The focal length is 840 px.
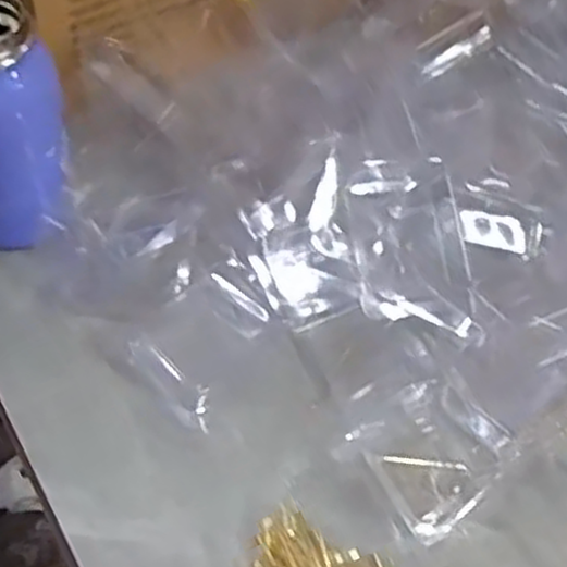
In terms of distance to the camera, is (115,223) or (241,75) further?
(241,75)

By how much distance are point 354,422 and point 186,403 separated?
3.73 inches

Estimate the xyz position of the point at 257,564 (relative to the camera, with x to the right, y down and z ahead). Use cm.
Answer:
(-1.3, 13.8, 40.6)

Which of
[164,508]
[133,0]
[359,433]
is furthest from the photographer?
[133,0]

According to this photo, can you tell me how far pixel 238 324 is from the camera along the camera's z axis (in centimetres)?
49.7

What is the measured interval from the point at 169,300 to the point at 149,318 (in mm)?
16

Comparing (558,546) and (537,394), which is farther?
(537,394)

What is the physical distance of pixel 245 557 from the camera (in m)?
0.409

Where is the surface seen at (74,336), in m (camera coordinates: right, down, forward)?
(-0.122, 0.031, 0.488)

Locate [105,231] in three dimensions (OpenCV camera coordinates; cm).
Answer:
(-11.1, -3.2, 52.1)

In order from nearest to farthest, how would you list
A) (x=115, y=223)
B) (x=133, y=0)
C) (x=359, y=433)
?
1. (x=359, y=433)
2. (x=115, y=223)
3. (x=133, y=0)

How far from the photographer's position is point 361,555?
0.415 m

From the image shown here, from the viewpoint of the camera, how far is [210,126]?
0.547 meters

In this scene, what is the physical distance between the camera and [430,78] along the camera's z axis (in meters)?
0.569

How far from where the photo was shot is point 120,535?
415 millimetres

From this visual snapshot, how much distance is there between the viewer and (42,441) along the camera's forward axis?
1.476 ft

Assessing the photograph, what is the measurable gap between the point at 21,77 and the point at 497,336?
0.309 m

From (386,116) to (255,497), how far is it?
0.906 ft

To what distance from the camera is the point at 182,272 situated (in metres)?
0.499

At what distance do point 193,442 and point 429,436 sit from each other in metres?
0.131

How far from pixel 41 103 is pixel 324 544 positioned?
0.278m

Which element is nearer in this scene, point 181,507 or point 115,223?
point 181,507

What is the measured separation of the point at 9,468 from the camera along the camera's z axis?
0.752 meters
